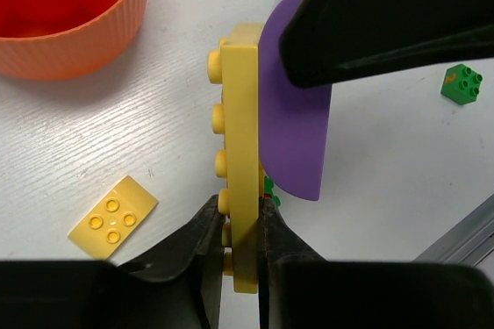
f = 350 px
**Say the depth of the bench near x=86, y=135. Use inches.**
10.5 inches

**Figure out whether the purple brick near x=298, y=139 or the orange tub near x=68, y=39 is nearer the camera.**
The purple brick

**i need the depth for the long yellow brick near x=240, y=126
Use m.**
0.100 metres

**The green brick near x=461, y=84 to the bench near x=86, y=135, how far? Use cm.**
36.6 centimetres

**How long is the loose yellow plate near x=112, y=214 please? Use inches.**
2.4 inches

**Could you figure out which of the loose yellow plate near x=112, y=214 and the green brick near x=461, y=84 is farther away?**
The green brick

